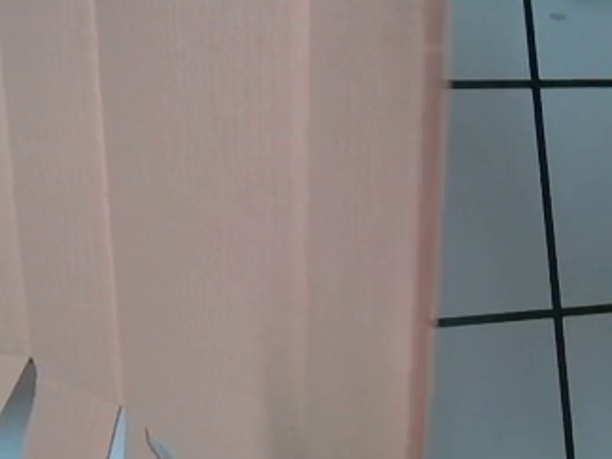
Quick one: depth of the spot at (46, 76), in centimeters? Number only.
18.7
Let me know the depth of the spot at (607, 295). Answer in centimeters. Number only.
31.8
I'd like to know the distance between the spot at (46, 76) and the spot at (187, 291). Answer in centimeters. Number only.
7.1
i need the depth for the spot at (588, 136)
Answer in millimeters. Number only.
325
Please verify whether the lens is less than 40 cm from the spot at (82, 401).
Yep.
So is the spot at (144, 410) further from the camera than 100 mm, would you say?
Yep.
